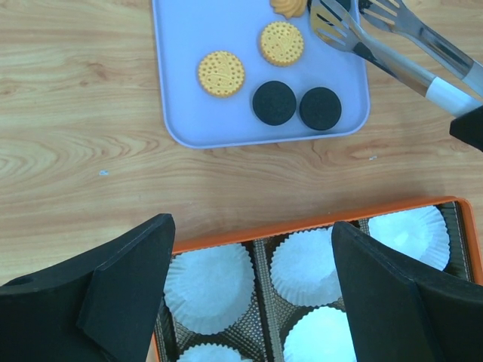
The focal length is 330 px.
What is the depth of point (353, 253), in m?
0.117
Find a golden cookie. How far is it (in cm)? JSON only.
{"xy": [220, 69], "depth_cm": 33.7}
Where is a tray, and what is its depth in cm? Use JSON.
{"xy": [200, 26], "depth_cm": 34.8}
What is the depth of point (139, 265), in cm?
10.8
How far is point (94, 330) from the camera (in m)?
0.078
